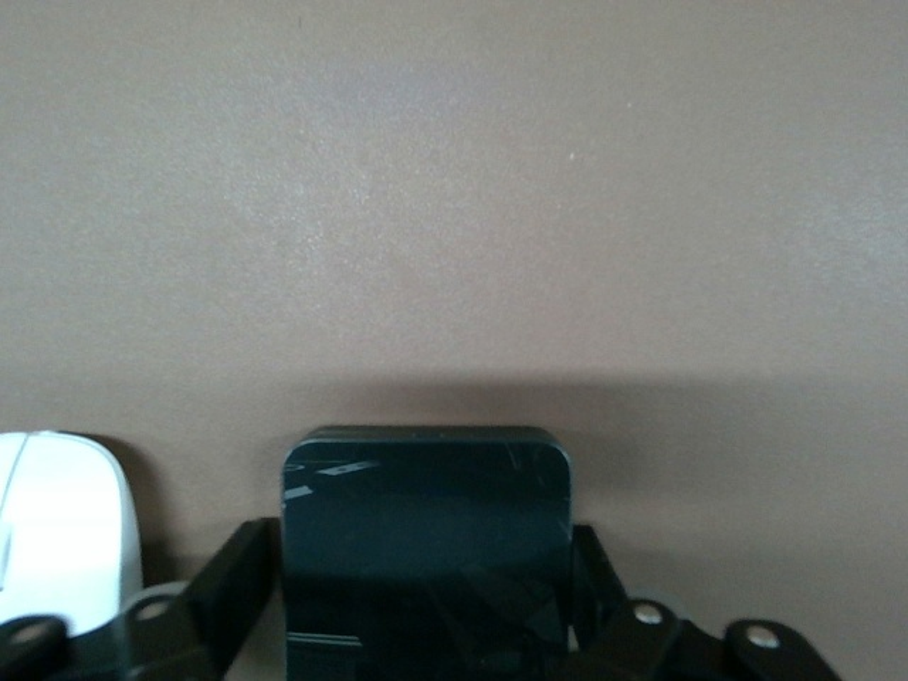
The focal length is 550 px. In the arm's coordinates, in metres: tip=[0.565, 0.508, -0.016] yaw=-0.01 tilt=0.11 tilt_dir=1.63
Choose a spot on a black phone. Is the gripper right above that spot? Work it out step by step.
Black phone: pixel (427, 498)
Where the gripper would land: (421, 542)
Error right in the image ≈ 0.004 m
Error up in the image ≈ 0.022 m
Image right, in the arm's axes = (cos(yaw), sin(yaw)) = (cos(-0.01), sin(-0.01)) = (1.000, -0.010)
Image up, in the arm's axes = (-sin(yaw), cos(yaw)) = (0.010, 1.000)
Move = error right × image right + error up × image up = 0.004 × (1.000, -0.010) + 0.022 × (0.010, 1.000) = (0.004, 0.022) m
New position = tip + move = (0.565, 0.508) + (0.004, 0.022) = (0.569, 0.530) m
Distance to move = √(0.004² + 0.022²) = 0.022 m
Lined up (within 0.02 m)? 0.022 ≥ 0.02, so no
